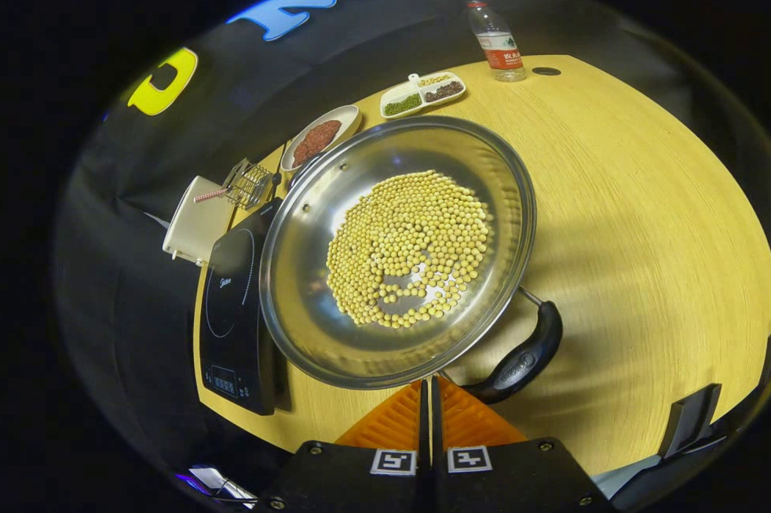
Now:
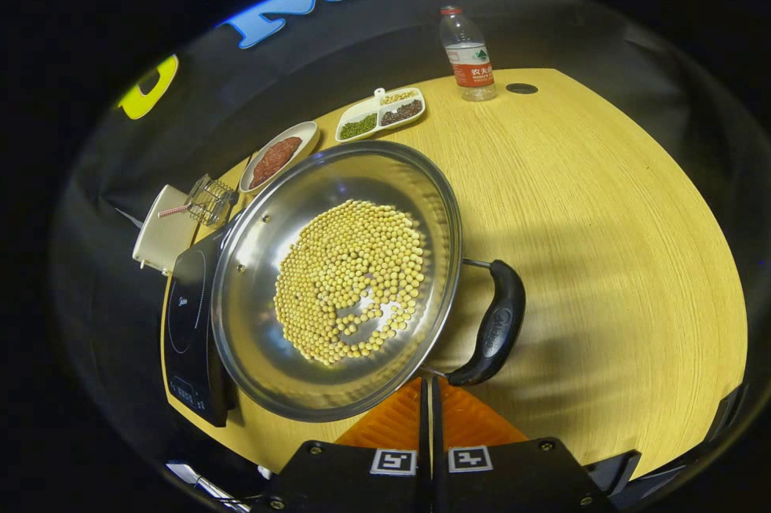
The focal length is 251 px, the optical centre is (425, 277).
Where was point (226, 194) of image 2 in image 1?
[266, 177]
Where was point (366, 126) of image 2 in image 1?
[410, 105]
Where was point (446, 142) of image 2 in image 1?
[494, 113]
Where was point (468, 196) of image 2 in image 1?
[528, 154]
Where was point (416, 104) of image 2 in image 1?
[455, 84]
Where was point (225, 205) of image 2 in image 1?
[267, 187]
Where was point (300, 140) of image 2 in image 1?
[340, 123]
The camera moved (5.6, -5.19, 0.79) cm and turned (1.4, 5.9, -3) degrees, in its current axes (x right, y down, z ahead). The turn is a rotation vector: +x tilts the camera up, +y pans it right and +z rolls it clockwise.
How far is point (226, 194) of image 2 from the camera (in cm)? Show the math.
In image 1: (266, 177)
Lens distortion: too large to triangulate
Estimated depth ≈ 39.4 cm
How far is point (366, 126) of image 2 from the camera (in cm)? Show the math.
In image 1: (410, 105)
Lens distortion: too large to triangulate
Estimated depth ≈ 34.1 cm
